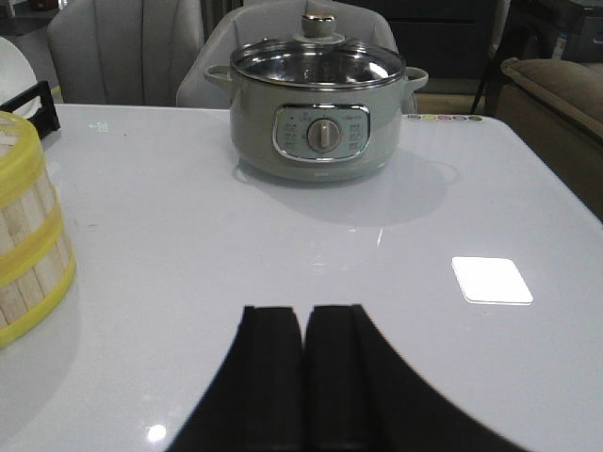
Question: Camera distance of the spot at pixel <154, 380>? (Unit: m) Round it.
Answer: Somewhere near 0.36 meters.

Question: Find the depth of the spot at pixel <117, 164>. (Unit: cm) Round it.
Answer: 67 centimeters.

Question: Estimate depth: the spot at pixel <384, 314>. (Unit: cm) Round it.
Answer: It's roughly 42 centimeters from the lens.

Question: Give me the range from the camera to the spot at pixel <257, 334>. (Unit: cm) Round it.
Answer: That's 11 centimeters.

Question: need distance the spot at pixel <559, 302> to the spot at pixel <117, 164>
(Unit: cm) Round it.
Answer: Roughly 57 centimeters in a straight line.

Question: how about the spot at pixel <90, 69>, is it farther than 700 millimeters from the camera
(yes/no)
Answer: Yes.

